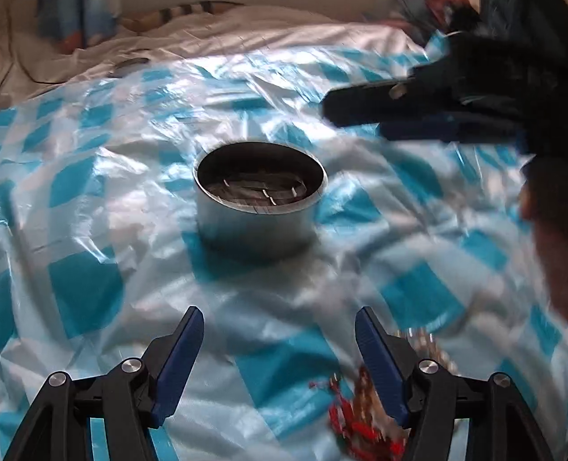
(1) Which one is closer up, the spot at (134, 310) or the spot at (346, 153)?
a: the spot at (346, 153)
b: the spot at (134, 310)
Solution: b
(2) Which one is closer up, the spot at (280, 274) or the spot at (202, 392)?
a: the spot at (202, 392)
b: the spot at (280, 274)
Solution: a
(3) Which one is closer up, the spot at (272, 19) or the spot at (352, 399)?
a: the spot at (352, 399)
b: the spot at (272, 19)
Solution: a
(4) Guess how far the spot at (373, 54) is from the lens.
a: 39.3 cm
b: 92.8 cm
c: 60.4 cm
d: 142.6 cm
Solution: c
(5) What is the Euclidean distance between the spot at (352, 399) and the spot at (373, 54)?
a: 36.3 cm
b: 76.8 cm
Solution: b
